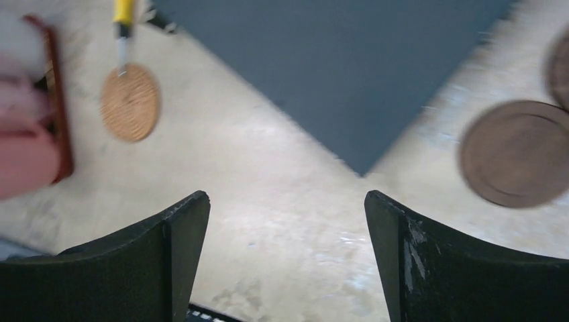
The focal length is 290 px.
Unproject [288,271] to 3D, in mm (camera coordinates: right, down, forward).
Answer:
(-2, 118, 326)

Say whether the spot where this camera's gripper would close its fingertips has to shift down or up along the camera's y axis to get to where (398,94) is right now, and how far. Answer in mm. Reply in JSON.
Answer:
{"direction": "up", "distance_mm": 72}

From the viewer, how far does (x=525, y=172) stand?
240mm

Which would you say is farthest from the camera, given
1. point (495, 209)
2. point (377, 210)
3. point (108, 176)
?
point (108, 176)

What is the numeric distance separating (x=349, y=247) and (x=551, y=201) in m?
0.175

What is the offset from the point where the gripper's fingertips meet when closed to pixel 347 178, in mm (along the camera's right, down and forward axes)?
(60, -3, 145)

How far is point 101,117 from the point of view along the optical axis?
0.399 metres

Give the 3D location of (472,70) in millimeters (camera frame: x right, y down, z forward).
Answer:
(158, -83, 251)

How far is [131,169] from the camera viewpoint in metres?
0.389

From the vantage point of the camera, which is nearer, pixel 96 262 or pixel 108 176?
pixel 96 262

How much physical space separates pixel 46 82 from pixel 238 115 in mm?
304

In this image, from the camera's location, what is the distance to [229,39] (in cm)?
27.7

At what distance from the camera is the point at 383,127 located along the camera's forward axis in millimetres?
237

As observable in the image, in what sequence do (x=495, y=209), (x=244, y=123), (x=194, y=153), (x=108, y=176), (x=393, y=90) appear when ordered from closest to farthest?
(x=393, y=90) → (x=495, y=209) → (x=244, y=123) → (x=194, y=153) → (x=108, y=176)

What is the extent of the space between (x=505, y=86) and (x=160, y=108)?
36.5 centimetres

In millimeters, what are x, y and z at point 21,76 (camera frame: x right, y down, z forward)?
(-351, -118, 378)

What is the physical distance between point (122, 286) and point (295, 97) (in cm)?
21.4

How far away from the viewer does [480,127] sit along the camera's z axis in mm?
249

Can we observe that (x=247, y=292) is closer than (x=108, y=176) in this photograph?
Yes

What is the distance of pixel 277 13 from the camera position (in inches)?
10.24

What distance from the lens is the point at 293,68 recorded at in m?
0.259

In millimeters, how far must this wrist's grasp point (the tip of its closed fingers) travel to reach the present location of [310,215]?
168

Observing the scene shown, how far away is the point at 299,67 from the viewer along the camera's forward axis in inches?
10.10

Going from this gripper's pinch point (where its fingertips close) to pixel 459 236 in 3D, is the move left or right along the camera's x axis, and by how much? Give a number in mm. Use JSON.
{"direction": "right", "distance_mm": 52}

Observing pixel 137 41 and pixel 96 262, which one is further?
pixel 137 41

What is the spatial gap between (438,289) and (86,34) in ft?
1.637

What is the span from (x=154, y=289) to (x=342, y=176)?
0.753ft
